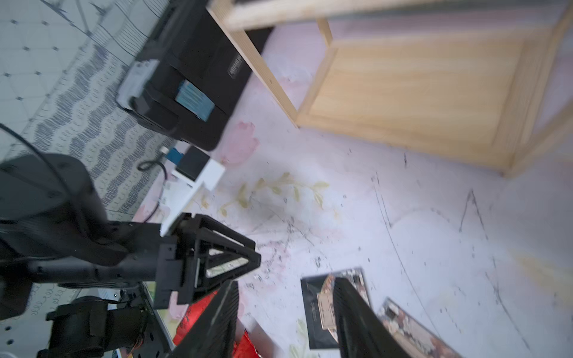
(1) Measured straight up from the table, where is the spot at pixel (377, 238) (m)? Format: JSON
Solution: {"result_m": 0.000}
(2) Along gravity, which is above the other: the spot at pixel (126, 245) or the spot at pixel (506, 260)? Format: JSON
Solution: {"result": "spot at pixel (126, 245)"}
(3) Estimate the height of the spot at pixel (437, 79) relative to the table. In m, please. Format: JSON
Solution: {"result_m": 0.022}
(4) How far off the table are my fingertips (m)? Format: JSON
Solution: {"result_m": 0.212}
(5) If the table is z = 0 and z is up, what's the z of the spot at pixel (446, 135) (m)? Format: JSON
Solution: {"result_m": 0.022}
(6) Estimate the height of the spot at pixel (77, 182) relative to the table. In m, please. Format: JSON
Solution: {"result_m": 0.257}
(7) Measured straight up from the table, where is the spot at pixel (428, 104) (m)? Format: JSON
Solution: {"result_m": 0.021}
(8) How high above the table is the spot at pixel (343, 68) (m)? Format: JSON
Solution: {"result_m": 0.022}
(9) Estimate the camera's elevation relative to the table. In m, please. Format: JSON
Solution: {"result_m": 0.306}
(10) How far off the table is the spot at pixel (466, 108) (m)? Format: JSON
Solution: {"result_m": 0.022}
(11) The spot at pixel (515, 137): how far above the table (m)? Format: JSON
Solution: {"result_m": 0.024}
